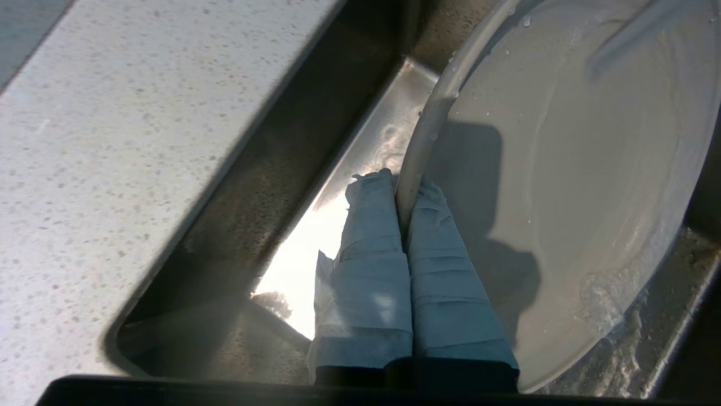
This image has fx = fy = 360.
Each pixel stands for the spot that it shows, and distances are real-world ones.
Q1. Between point 297,35 and point 72,51, what's the distance? No need to be exact.
A1. approx. 15 cm

Q2. Find which of point 307,327 and point 110,66 lies farther from the camera.
A2. point 307,327

Q3. Find the depth of point 59,95. No need to be exact.
A3. approx. 23 cm

Q4. how far between point 59,95 and point 672,370
No need to be exact.
A4. approx. 64 cm

Q5. How much distance separates the camera from point 672,370? No need to be exact.
A5. approx. 42 cm

Q6. What's the range from the camera to point 132,181? No need to be exact.
A6. approx. 23 cm

Q7. What is the distance between the camera and point 297,35? No need to be exact.
A7. approx. 25 cm

